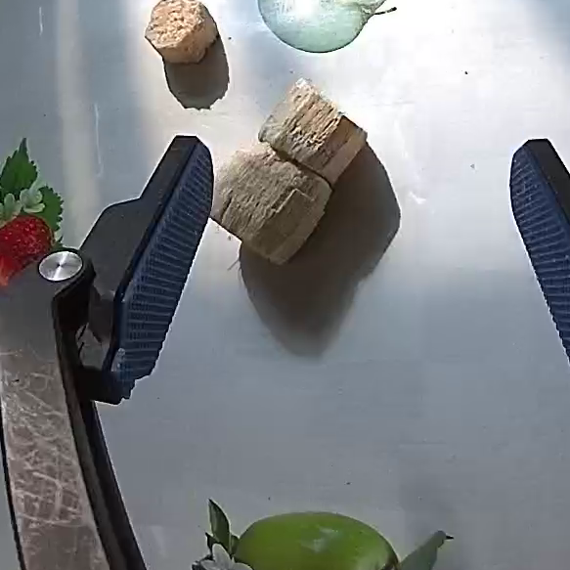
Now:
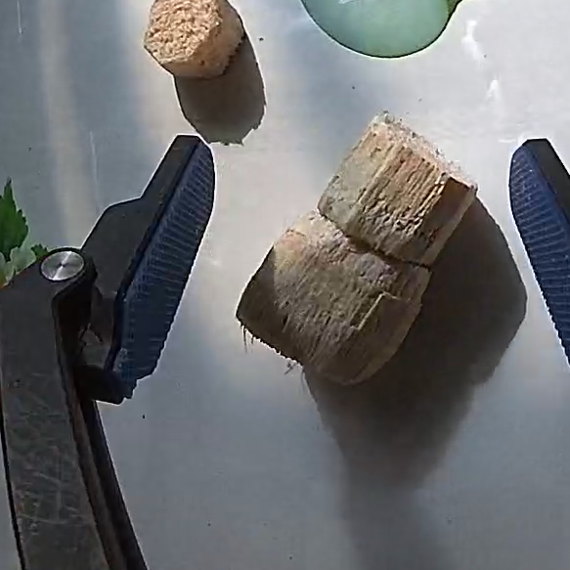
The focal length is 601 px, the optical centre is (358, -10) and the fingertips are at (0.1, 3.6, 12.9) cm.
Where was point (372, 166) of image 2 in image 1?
[294, 106]
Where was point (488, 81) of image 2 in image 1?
[385, 70]
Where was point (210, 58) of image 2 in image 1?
[192, 46]
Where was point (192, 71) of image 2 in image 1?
[178, 57]
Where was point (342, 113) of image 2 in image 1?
[282, 88]
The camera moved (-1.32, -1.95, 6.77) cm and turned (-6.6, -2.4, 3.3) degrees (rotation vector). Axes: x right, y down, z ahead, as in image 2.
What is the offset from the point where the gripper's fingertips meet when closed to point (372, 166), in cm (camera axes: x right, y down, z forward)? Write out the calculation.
In image 1: (294, 106)
Lens distortion: small
Without the rotation = (294, 106) rotated by (6.6, 2.4, -3.3) degrees = (325, 38)
Parallax in y = 38 - 166 = -128 px
Pixels from centre = 38 - (-10) = 48 px
Depth = (focal length * move down - pixels from centre * move ahead) / parallax = (601 * (-1.95) - 48 * 6.77) / (-128) = (-1171.95 - 324.96) / (-128) = -1496.91 / (-128) = 11.7 cm
Right of the camera = (x - centre x) * depth / focal length = (372 - 358) * 11.7 / 601 = 0.3 cm
Down from the camera = (y - centre y) * depth / focal length = (166 - (-10)) * 11.7 / 601 = 3.4 cm
From the fingertips = (right, down, depth) - fingertips = (0.3, 3.4, 11.7) - (0.1, 3.6, 12.9) = (0.2, -0.2, -1.2) cm
Is that point where the fingertips would close? yes
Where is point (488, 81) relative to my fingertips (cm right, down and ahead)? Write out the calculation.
In image 1: (385, 70)
Lens distortion: small
Without the rotation = (385, 70) rotated by (6.6, 2.4, -3.3) degrees = (413, -2)
Parallax in y = -2 - 81 = -83 px
Pixels from centre = -2 - (-10) = 8 px
Depth = (focal length * move down - pixels from centre * move ahead) / parallax = (601 * (-1.95) - 8 * 6.77) / (-83) = (-1171.95 - 54.16) / (-83) = -1226.11 / (-83) = 14.8 cm
Right of the camera = (x - centre x) * depth / focal length = (488 - 358) * 14.8 / 601 = 3.2 cm
Down from the camera = (y - centre y) * depth / focal length = (81 - (-10)) * 14.8 / 601 = 2.2 cm
From the fingertips = (right, down, depth) - fingertips = (3.2, 2.2, 14.8) - (0.1, 3.6, 12.9) = (3.1, -1.4, 1.9) cm
Is that point where the fingertips would close? no
